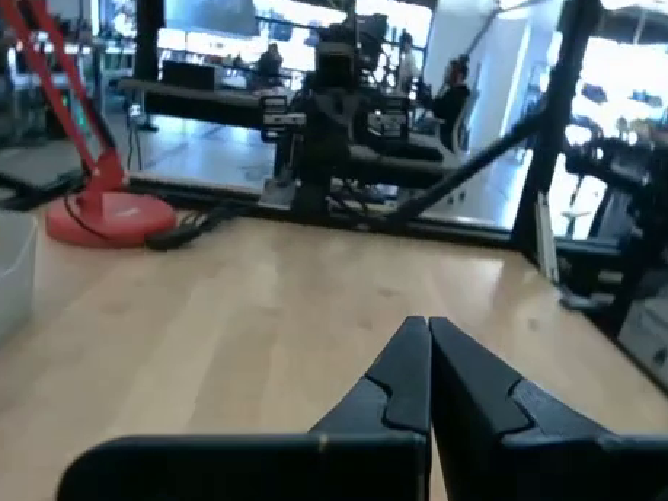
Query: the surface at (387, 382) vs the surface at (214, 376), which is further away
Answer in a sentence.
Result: Of the surface at (387, 382) and the surface at (214, 376), the more remote from the camera is the surface at (214, 376).
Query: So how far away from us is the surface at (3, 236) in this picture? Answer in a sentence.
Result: From the viewpoint of this photo, the surface at (3, 236) is 16.7in away.
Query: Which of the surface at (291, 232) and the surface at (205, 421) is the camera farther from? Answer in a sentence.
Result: Ranking the surface at (291, 232) and the surface at (205, 421) by depth, the farther comes out as the surface at (291, 232).
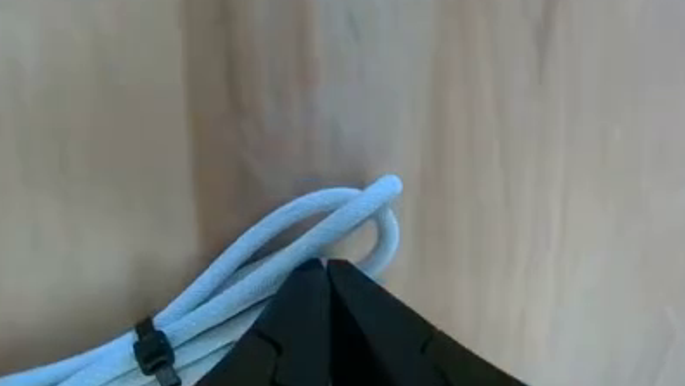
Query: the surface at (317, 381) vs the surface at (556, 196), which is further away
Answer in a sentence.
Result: Of the surface at (317, 381) and the surface at (556, 196), the more remote from the camera is the surface at (556, 196).
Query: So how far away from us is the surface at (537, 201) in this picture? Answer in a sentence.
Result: From the viewpoint of this photo, the surface at (537, 201) is 5.4in away.
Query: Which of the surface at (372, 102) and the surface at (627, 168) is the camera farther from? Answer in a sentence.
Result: Ranking the surface at (372, 102) and the surface at (627, 168) by depth, the farther comes out as the surface at (627, 168).
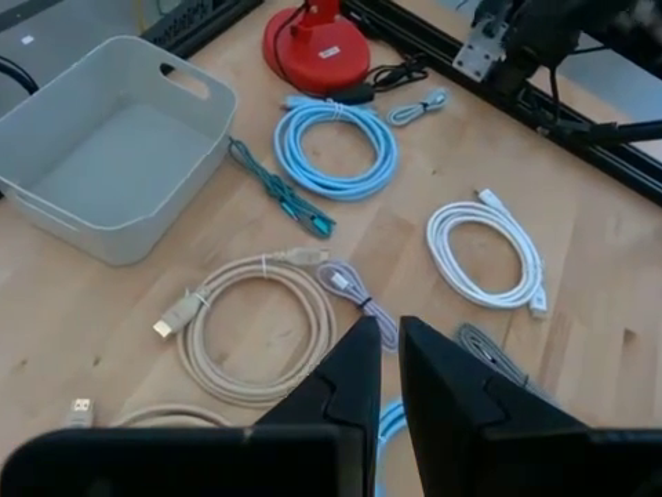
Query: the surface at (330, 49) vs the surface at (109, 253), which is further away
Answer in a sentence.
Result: Of the surface at (330, 49) and the surface at (109, 253), the more remote from the camera is the surface at (330, 49).
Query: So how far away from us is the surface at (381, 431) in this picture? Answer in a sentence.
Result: From the viewpoint of this photo, the surface at (381, 431) is 15.1in away.
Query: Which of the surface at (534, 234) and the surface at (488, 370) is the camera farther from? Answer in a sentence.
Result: Ranking the surface at (534, 234) and the surface at (488, 370) by depth, the farther comes out as the surface at (534, 234).
